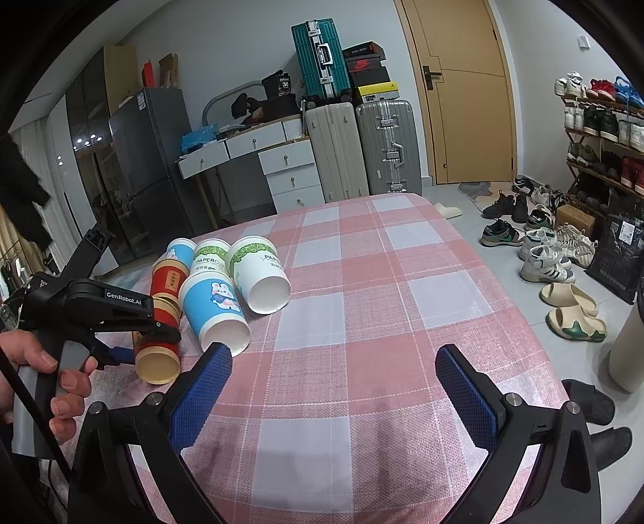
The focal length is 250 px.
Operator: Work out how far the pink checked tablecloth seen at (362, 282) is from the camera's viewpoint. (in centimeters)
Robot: The pink checked tablecloth seen at (362, 282) sits about 30.6 cm away.
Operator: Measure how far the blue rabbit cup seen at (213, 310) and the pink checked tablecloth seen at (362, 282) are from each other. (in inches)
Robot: It comes to 7.0 in.
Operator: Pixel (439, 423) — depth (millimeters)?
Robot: I'd estimate 147 mm.
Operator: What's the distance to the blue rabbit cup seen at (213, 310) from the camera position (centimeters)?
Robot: Looks like 22.3 cm.
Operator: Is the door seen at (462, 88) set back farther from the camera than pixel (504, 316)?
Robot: yes
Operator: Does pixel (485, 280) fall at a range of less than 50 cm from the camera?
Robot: yes
